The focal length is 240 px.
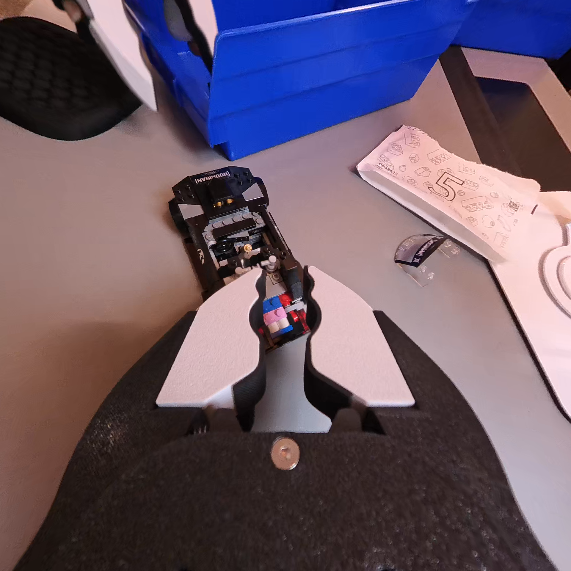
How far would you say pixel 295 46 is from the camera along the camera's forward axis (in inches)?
6.81

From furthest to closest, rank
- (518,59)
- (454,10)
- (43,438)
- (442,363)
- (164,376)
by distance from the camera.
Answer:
(518,59) > (454,10) > (442,363) > (43,438) > (164,376)

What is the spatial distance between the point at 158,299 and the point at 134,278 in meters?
0.03

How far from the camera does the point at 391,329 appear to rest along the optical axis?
0.09 meters

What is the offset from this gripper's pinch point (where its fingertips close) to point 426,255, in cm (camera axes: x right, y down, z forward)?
(12.0, -1.8, 6.0)

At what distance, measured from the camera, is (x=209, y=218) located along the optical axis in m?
0.18

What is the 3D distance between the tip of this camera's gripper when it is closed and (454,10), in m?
0.30

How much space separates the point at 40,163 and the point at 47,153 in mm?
12

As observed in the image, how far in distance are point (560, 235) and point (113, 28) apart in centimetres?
42.9

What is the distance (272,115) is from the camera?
0.22 meters

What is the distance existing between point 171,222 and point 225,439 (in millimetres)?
200

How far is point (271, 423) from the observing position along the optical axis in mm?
160

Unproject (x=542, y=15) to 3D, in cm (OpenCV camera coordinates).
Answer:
(37.2, -39.0, 34.6)

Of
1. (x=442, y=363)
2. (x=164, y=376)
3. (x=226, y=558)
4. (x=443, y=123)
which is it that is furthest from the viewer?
(x=443, y=123)

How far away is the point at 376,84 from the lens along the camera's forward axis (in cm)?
25.4

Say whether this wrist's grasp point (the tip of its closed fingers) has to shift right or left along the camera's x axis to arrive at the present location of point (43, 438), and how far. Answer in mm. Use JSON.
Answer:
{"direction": "left", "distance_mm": 145}

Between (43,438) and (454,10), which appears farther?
(454,10)

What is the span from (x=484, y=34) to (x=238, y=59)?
45.9 cm

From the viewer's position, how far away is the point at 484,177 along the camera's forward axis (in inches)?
10.10

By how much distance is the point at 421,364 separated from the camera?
73 mm

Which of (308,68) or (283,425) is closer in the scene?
(283,425)

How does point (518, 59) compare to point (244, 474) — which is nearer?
point (244, 474)

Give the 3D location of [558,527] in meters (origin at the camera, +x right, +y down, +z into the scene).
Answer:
(0.176, 0.156, 0.154)

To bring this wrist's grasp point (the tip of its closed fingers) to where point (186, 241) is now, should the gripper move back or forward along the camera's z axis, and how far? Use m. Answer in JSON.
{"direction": "forward", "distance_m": 0.054}

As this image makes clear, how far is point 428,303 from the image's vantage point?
0.21m

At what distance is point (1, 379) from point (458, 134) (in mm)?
490

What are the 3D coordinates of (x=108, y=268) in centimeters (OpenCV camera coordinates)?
(-13.9, -1.4, 18.8)
